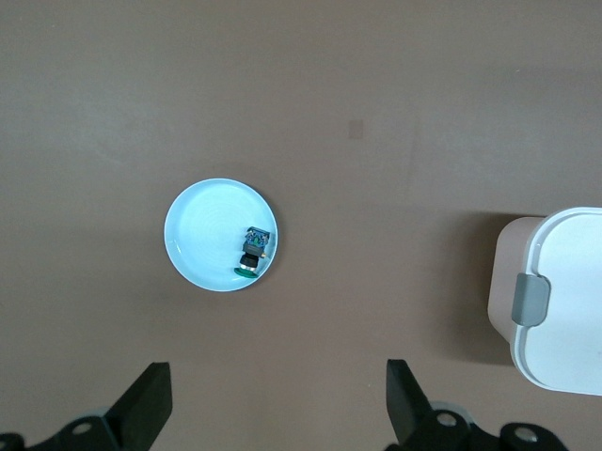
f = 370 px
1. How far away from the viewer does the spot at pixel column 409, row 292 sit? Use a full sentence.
The spot at pixel column 409, row 292 appears at a camera distance of 23.8 in.
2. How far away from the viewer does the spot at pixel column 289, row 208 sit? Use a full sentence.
The spot at pixel column 289, row 208 appears at a camera distance of 23.4 in.
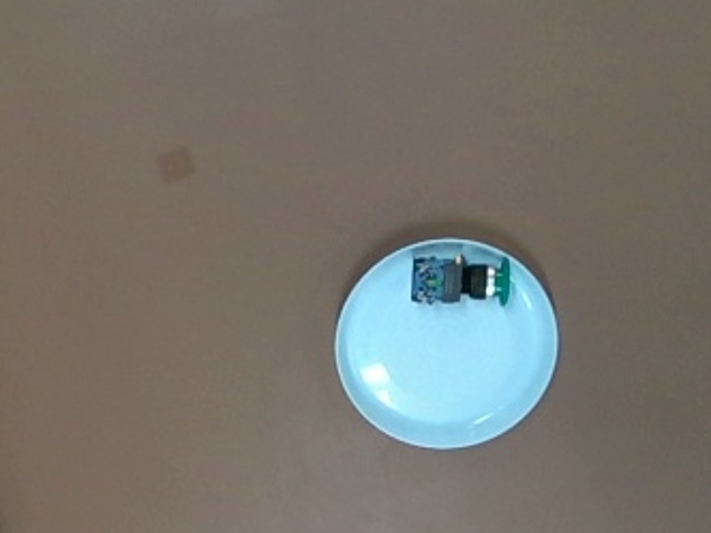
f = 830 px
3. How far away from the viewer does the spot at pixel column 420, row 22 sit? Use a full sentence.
The spot at pixel column 420, row 22 appears at a camera distance of 26.6 in.
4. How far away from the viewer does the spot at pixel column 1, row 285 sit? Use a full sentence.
The spot at pixel column 1, row 285 appears at a camera distance of 28.4 in.
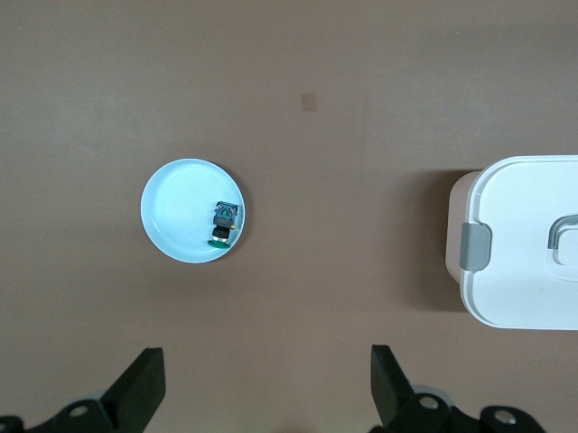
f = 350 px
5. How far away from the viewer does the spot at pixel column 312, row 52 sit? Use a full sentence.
The spot at pixel column 312, row 52 appears at a camera distance of 22.7 in.
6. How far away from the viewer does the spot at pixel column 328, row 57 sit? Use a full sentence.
The spot at pixel column 328, row 57 appears at a camera distance of 22.7 in.
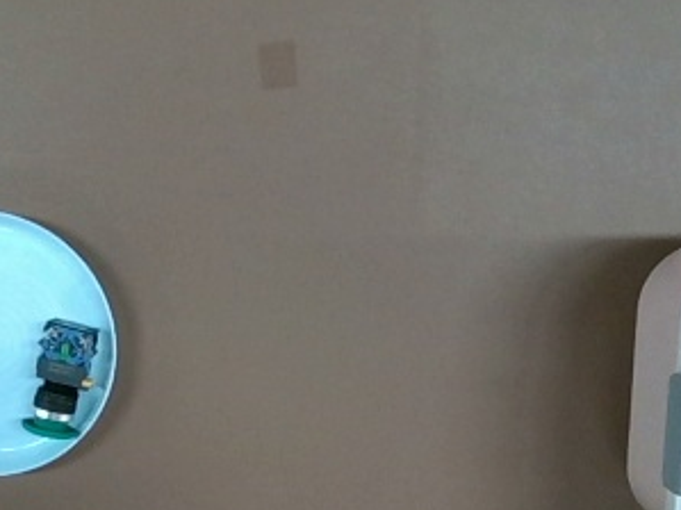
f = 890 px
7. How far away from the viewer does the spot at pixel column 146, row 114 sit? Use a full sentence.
The spot at pixel column 146, row 114 appears at a camera distance of 23.5 in.
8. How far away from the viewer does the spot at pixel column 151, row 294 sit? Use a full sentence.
The spot at pixel column 151, row 294 appears at a camera distance of 23.7 in.
